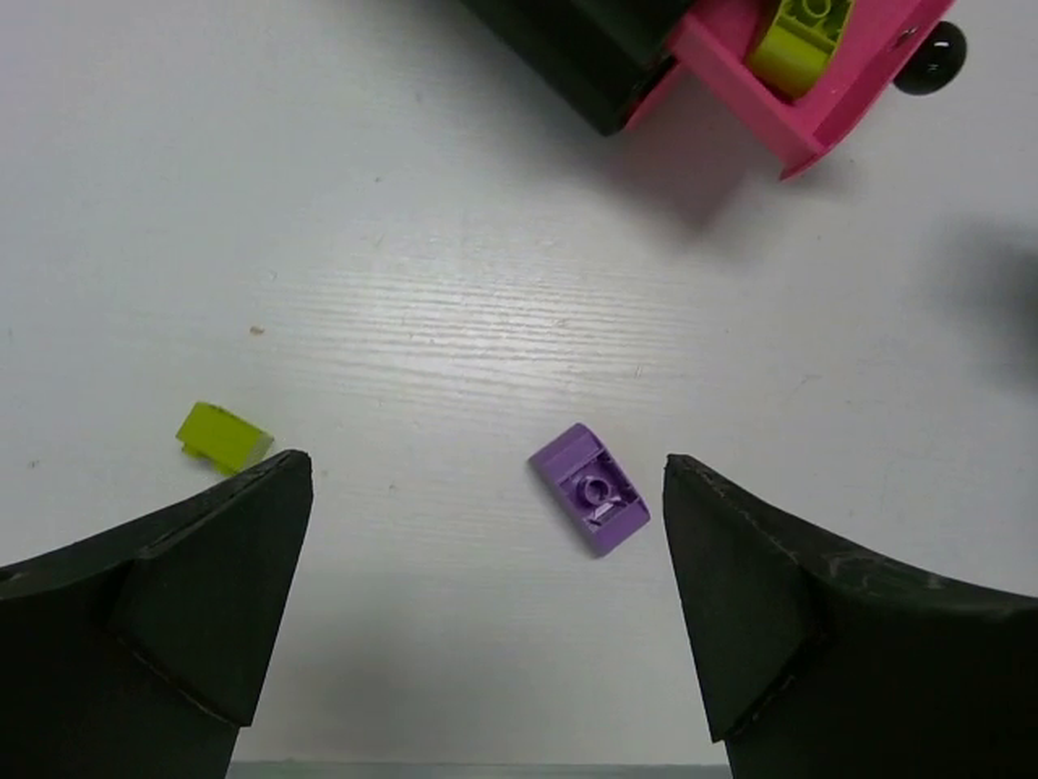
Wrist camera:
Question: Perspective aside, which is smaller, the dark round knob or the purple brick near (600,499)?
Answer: The dark round knob.

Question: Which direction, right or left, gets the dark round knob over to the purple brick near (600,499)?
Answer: Left.

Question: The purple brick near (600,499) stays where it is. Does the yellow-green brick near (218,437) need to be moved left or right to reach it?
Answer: Right.

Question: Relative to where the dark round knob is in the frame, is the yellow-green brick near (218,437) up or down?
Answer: Down.

